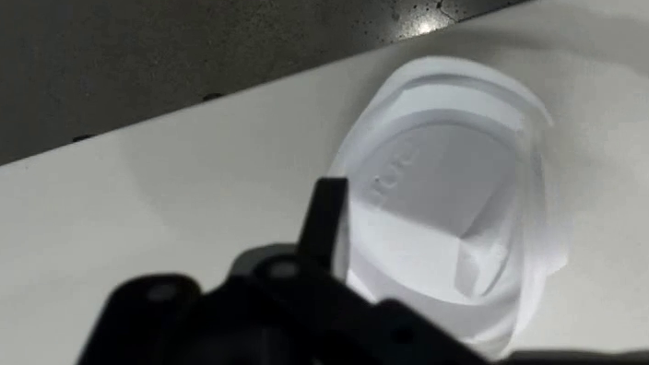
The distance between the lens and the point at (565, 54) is 198 millimeters.
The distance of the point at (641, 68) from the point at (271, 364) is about 138 millimeters.
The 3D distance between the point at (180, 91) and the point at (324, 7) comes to 371 millimeters.
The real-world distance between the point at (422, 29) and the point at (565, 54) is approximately 999 millimeters.
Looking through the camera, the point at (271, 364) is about 120 millimeters away.
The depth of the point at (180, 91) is 1430 millimeters.
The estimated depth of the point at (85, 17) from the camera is 1536 millimeters.
